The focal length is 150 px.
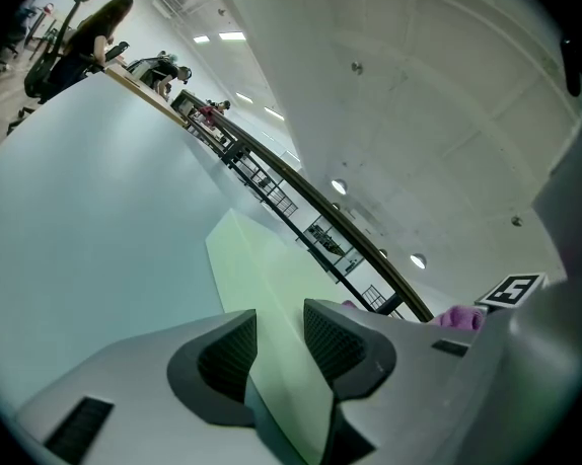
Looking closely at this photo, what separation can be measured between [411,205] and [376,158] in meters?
1.720

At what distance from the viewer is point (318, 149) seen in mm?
4642

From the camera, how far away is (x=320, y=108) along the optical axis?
114.34 inches

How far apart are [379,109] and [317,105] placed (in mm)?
1324

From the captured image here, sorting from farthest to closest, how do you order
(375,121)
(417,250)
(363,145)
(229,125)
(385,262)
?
(417,250)
(363,145)
(375,121)
(229,125)
(385,262)

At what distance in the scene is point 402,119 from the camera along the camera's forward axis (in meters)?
2.120

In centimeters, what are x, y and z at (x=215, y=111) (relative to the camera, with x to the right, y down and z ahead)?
(-66.5, -107.4, 105.4)

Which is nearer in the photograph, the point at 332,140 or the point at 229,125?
the point at 229,125

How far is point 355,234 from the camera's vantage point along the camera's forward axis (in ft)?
2.496

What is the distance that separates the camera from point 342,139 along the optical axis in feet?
12.328

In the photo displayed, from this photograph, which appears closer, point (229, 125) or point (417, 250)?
point (229, 125)

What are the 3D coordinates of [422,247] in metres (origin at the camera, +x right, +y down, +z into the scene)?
(4.795, 0.584, 4.658)

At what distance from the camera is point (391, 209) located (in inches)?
186.98

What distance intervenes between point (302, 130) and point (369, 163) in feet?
6.899

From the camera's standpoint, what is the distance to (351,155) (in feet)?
13.540

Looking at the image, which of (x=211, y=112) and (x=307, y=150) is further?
(x=307, y=150)

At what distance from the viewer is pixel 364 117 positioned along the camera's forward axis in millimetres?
2725

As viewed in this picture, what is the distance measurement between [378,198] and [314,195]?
513.0cm

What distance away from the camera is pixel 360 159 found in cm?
402.4

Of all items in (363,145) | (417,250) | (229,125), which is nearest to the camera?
(229,125)

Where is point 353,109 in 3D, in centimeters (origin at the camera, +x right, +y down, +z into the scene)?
(142.6, -273.9, 275.0)

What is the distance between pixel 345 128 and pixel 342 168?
5.332ft

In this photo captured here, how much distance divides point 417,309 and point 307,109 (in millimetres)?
3827
